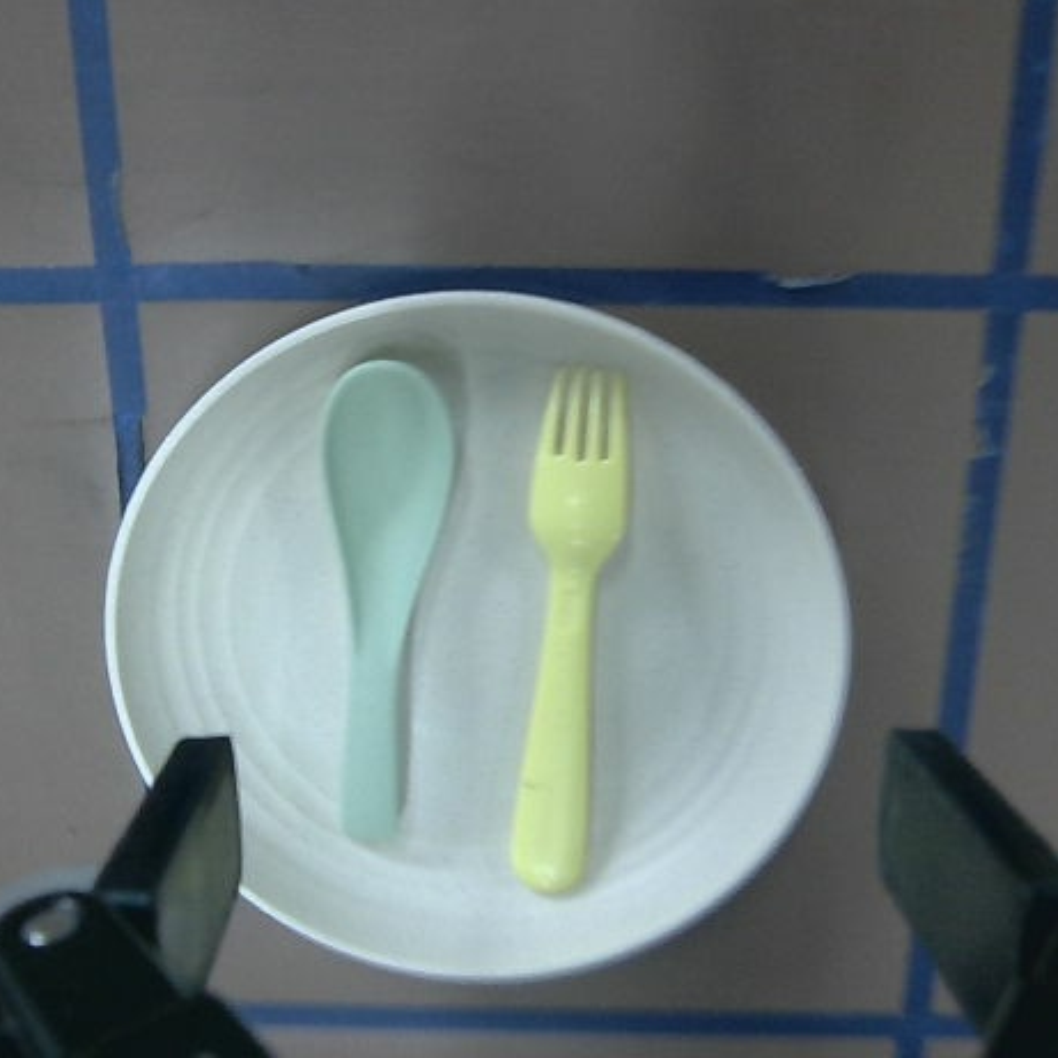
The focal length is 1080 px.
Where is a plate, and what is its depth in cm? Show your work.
Location: (724, 609)
Edges: (250, 358), (713, 904)
Apparent size = √((713 − 250)² + (904 − 358)²) = 716 px
Actual size ≈ 20.2 cm
Distance from the camera = focal length × actual size ÷ apparent size = 1080 × 20.2 ÷ 716 = 30.5 cm
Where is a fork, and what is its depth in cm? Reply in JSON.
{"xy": [581, 471], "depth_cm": 28.3}
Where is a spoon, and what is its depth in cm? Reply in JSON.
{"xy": [386, 425], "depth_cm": 28.0}
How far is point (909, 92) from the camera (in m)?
0.27
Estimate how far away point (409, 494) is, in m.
0.29
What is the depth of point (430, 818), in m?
0.33
